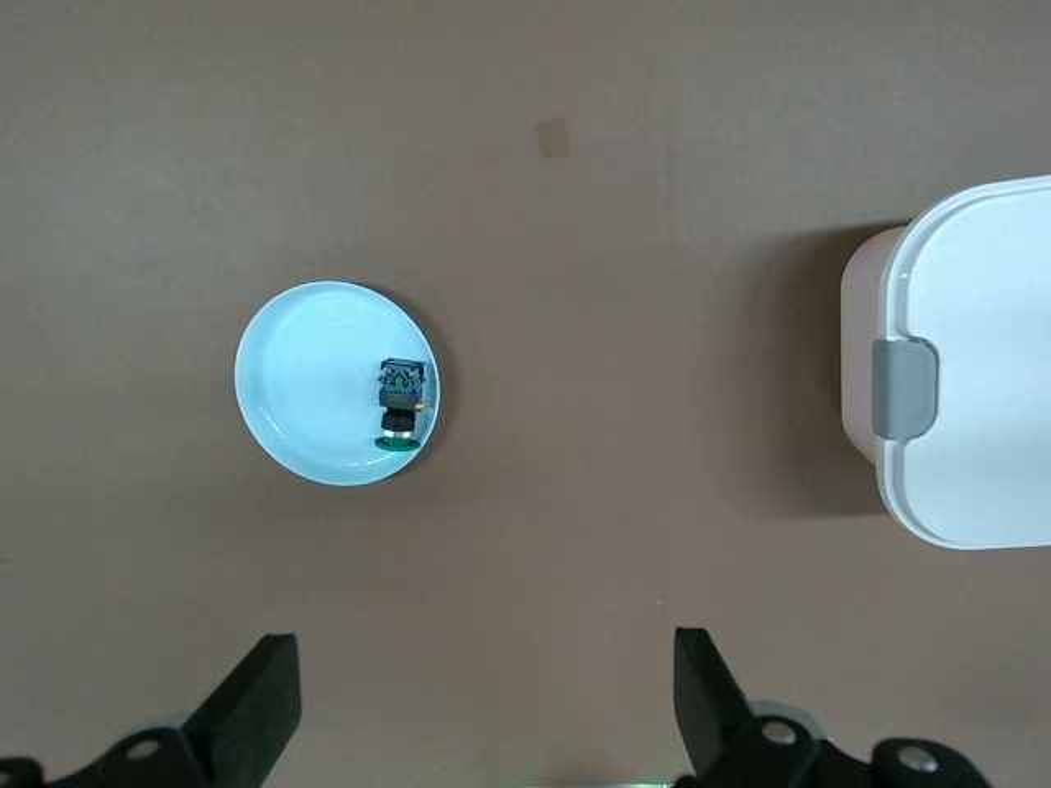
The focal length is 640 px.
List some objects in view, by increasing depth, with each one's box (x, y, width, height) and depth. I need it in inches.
1. white plastic container: [841, 176, 210, 372], 15.3 in
2. small toy figure: [374, 358, 51, 93], 21.7 in
3. light blue plate: [235, 282, 205, 204], 22.7 in

